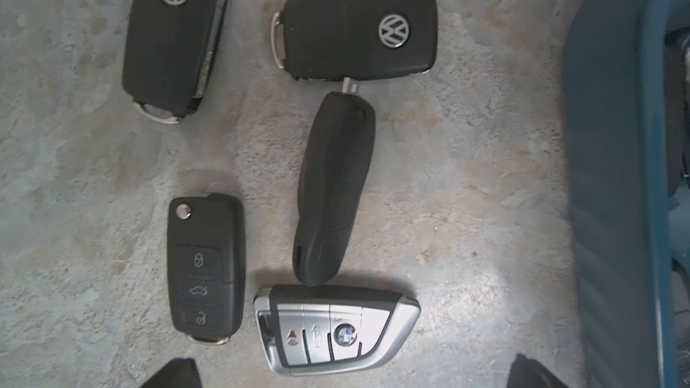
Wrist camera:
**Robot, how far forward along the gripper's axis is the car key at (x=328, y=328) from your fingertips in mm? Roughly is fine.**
51 mm

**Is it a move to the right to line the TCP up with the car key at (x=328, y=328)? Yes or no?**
No

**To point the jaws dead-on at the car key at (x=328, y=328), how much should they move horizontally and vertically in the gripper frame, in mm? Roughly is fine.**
Left by 13 mm / down by 45 mm

